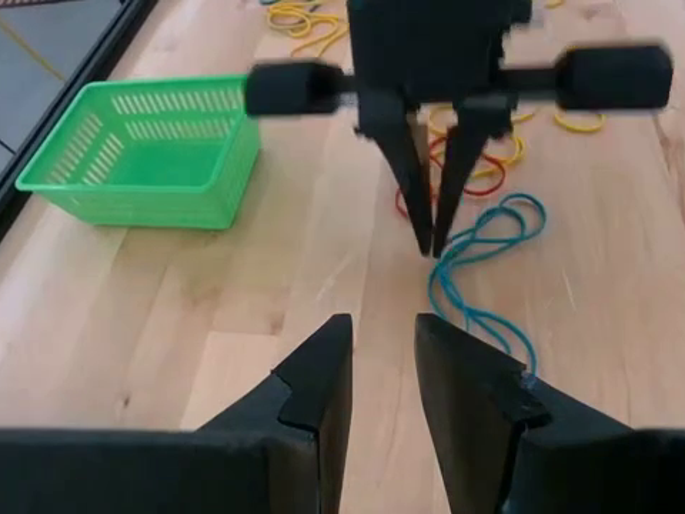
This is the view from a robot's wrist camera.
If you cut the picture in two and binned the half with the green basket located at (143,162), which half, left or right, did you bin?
left

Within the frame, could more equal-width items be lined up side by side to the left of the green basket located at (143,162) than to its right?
no

